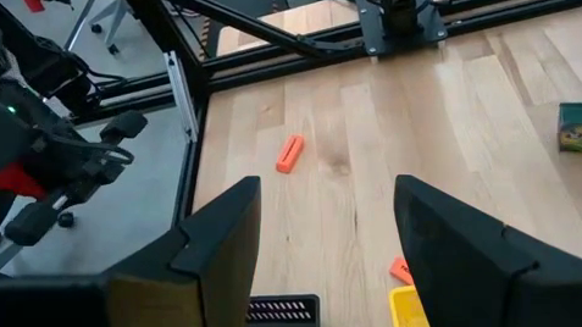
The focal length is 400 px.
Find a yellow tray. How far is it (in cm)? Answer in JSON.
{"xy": [411, 325], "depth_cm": 39.8}
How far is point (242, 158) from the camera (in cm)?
61.0
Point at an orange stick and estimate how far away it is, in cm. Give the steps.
Pixel: (294, 144)
Opposite edges: (281, 171), (299, 136)
Size in pixels = √((299 − 281)² + (171 − 136)²) = 39 px
Real size ≈ 5.8 cm
Distance from the camera = focal length × real size / size in pixels = 400 × 5.8 / 39 = 59.5 cm
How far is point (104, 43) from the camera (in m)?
2.693
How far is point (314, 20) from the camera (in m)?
0.764
